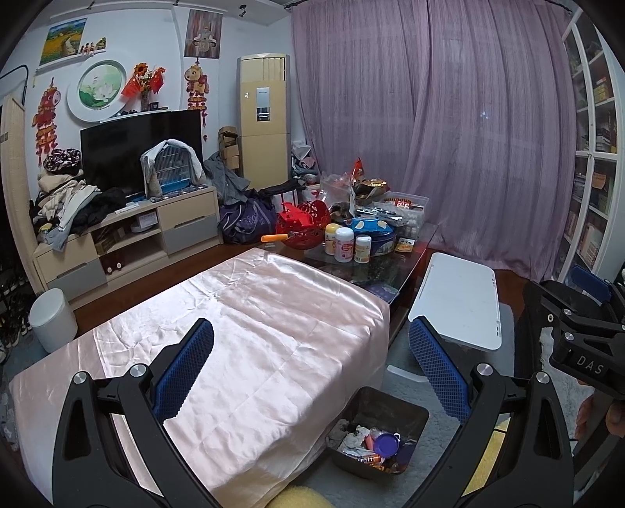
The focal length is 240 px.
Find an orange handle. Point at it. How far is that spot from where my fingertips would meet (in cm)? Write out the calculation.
Where the fingertips would meet: pixel (313, 314), depth ≈ 13.1 cm
Orange handle: pixel (265, 238), depth ≈ 77.7 cm
Ahead = object depth − fingertip depth = 77.7 − 13.1 = 64.6 cm
Right of the fingertips ≈ -15.6 cm
Down from the fingertips ≈ -7.8 cm
Distance = √(ahead² + right² + down²) = √(64.6² + (-15.6)² + (-7.8)²) = 66.9 cm
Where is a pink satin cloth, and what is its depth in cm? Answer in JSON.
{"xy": [300, 337], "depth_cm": 49.0}
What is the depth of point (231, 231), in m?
1.800
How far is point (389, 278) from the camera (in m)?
0.702
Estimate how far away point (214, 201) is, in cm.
171.2
